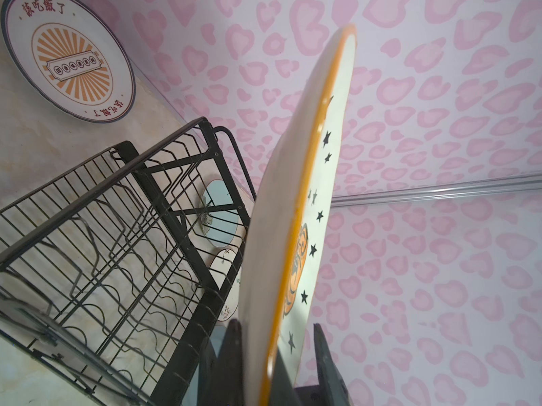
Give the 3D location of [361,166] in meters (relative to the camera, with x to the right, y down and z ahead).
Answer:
(0.283, -0.109, 0.762)

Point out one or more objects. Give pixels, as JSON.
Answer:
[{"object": "black wire dish rack", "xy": [107, 246]}]

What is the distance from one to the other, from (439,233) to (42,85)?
40.53 inches

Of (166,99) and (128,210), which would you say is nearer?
(128,210)

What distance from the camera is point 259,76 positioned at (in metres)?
0.524

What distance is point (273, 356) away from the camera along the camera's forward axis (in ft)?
0.217

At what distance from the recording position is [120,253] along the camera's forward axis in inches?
16.38

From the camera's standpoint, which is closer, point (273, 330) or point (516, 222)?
point (273, 330)

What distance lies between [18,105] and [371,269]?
93.5cm

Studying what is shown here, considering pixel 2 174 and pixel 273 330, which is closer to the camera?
pixel 273 330

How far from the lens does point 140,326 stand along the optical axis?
44.4 cm

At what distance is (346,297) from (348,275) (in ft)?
0.233

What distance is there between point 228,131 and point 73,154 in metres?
0.282

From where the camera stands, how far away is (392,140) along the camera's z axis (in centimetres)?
66.4

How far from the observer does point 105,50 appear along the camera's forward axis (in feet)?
1.361

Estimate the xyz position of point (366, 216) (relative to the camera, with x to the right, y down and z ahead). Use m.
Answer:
(0.347, 0.046, 0.882)

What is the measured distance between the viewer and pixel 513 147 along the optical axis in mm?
654

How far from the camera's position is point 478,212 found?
0.758 m
